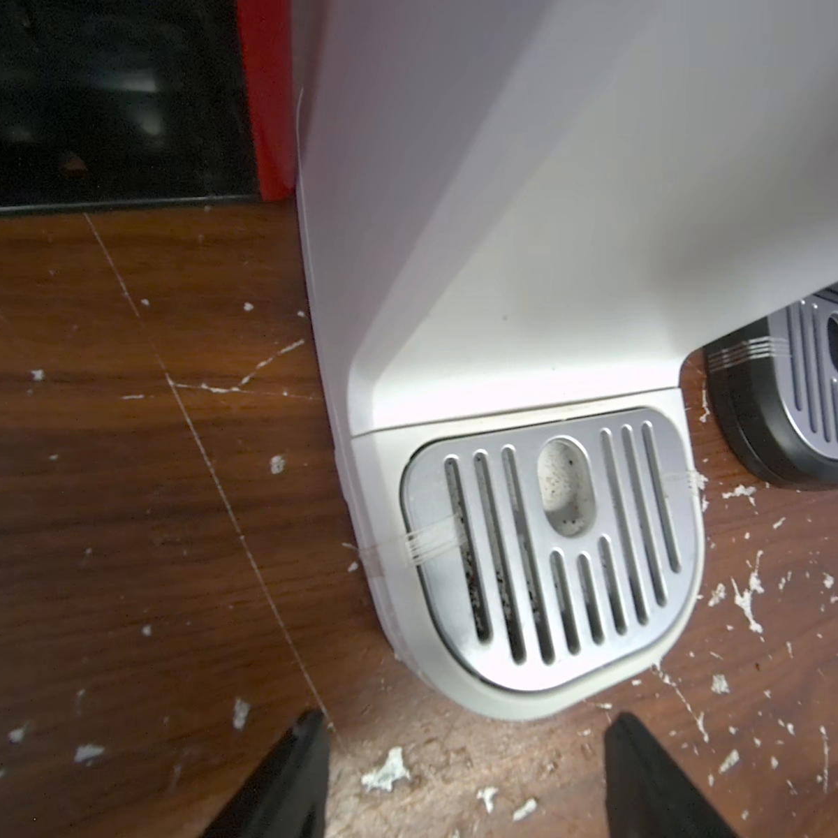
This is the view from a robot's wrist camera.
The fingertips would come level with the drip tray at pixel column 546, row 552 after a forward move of 49 mm.
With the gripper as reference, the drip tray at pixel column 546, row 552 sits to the right.
